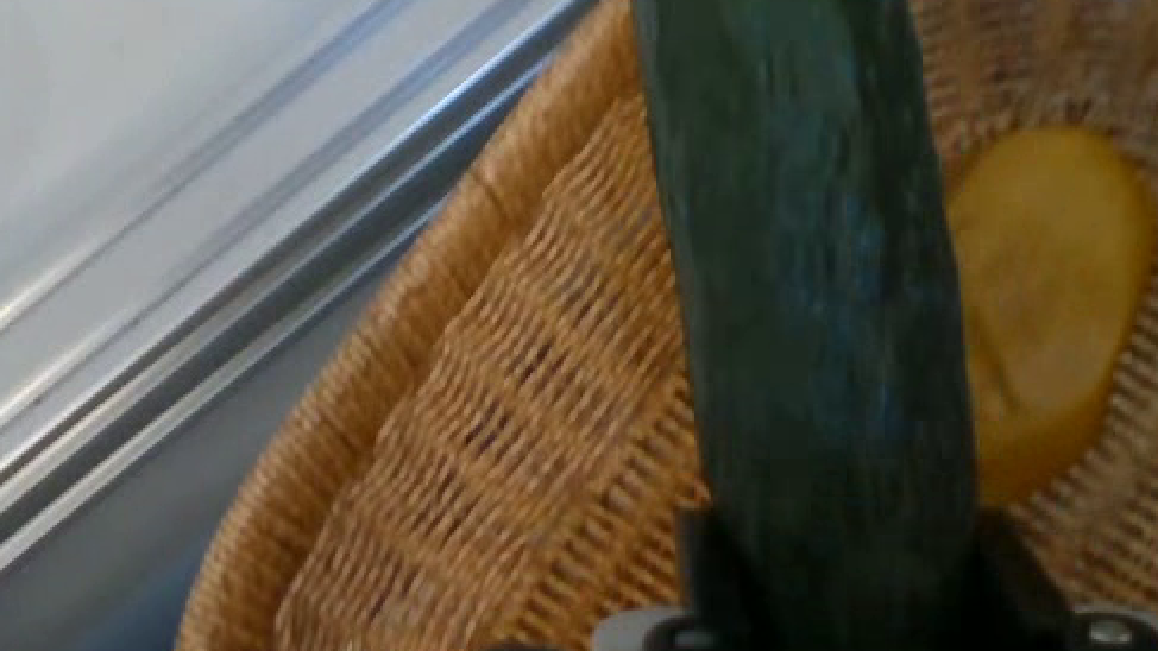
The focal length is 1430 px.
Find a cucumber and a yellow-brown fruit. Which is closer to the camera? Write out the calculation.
Cucumber: pixel (809, 250), depth ≈ 14.9 cm
Yellow-brown fruit: pixel (1056, 295), depth ≈ 31.1 cm
Depths: 14.9 < 31.1
Closer: cucumber
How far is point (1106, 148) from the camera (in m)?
0.324
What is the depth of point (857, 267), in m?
0.149
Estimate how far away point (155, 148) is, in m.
0.501
